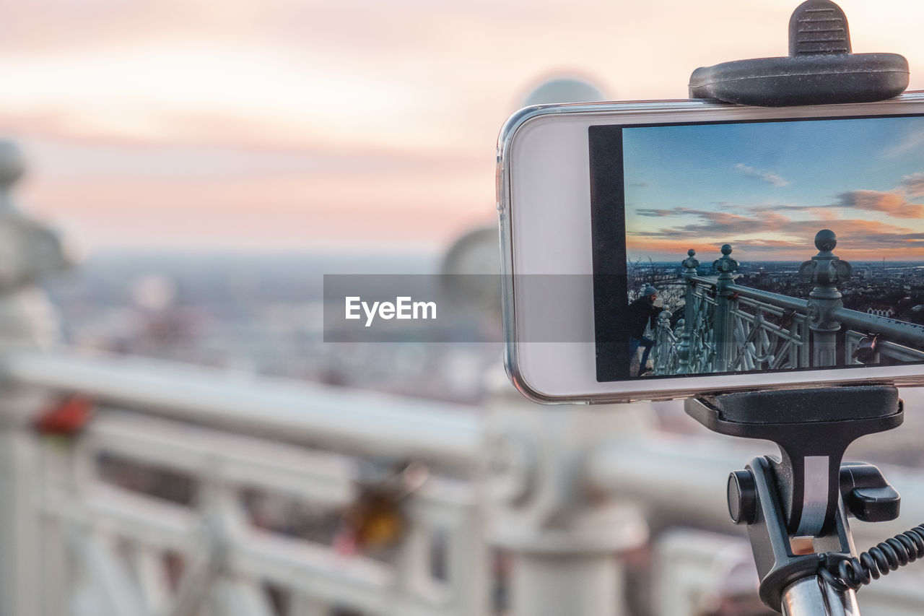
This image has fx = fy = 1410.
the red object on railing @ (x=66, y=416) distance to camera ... 1.351m
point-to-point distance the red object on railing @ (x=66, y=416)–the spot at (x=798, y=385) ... 1.051m
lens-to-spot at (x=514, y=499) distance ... 0.829m
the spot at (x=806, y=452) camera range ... 0.418m
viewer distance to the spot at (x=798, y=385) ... 0.419m
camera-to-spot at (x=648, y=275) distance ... 0.420m
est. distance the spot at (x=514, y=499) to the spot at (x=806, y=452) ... 0.423m
